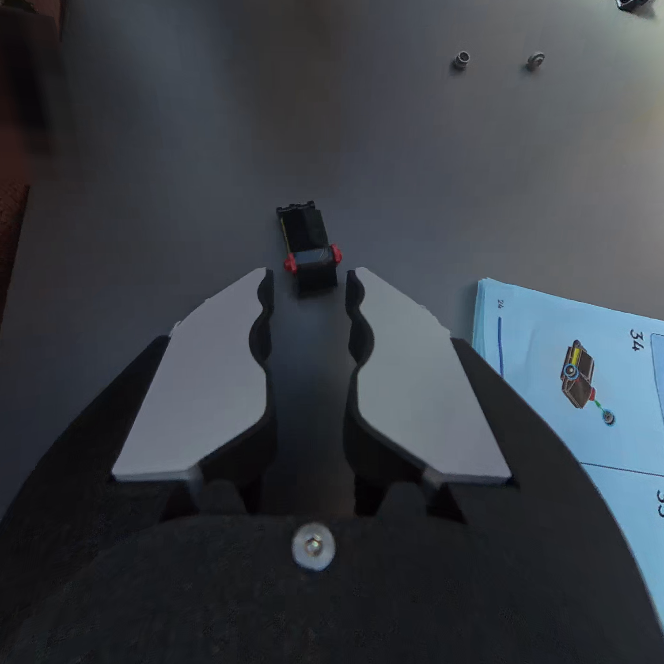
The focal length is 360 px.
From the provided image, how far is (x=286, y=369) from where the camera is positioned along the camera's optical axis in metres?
0.14

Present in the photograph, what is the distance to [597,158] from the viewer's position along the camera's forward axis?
184 mm

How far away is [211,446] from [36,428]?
100 millimetres

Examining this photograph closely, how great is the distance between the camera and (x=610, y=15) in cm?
19.8

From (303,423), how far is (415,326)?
6.6cm

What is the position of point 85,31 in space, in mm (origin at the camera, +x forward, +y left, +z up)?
(139, 108, 132)

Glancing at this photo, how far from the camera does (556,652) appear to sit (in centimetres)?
4.6

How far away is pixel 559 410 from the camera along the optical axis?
15.0 centimetres

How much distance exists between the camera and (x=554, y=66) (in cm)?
18.6

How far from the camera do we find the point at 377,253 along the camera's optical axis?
155mm

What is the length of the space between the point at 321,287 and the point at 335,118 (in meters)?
0.08

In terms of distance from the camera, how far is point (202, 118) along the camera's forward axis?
145mm

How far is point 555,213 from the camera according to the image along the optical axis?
0.575 ft

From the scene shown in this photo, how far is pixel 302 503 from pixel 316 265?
0.09m

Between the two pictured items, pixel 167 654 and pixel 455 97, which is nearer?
pixel 167 654

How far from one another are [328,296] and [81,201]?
0.350 ft

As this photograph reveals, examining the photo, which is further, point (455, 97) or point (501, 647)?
point (455, 97)

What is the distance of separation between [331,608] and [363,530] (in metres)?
0.01

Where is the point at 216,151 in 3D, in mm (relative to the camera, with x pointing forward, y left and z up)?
(145, 50, 79)

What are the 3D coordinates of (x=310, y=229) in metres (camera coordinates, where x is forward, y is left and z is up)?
(0.142, 0.009, 0.043)
